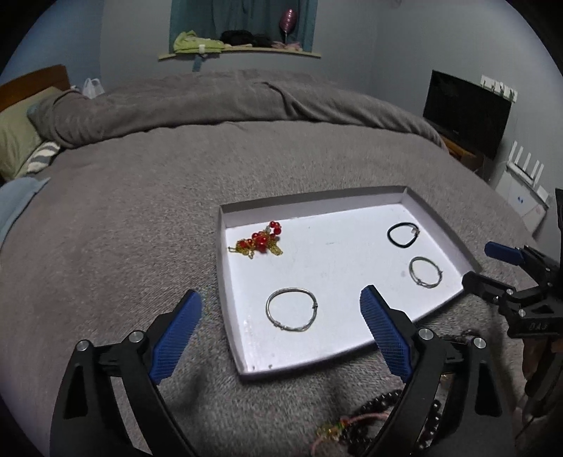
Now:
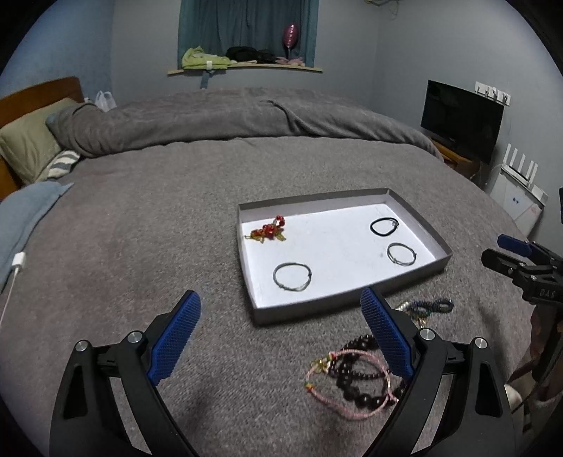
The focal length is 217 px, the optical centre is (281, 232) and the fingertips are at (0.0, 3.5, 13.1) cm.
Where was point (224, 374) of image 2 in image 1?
[206, 445]
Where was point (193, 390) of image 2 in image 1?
out of view
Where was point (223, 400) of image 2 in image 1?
out of view
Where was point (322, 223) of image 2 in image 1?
[328, 229]
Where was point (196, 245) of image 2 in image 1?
[167, 259]
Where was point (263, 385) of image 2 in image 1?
out of view
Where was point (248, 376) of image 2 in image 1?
[236, 448]
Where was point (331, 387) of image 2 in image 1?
[342, 455]
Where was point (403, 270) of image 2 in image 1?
[428, 294]
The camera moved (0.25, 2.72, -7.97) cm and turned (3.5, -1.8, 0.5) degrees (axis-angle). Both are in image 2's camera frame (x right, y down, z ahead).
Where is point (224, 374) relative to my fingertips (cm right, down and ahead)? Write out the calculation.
Same point in image 1: (206, 445)
Lens distortion: too large to triangulate
Estimated depth ≈ 16.2 cm
Right of the camera ≈ -5.2 cm
Down from the camera ≈ 13.0 cm
Offset = (right, down, depth) - fingertips = (-5.2, 13.0, 16.2) - (0.0, 3.5, 13.1) = (-5.2, 9.5, 3.1) cm
Would the fingertips close on that exact spot? no
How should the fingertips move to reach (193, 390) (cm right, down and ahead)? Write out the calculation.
Same point in image 1: out of view, so can't triangulate
Estimated depth ≈ 14.3 cm
Right of the camera ≈ -7.9 cm
Down from the camera ≈ 14.2 cm
Offset = (right, down, depth) - fingertips = (-7.9, 14.2, 14.3) - (0.0, 3.5, 13.1) = (-7.9, 10.7, 1.2) cm
Would the fingertips close on that exact spot? no
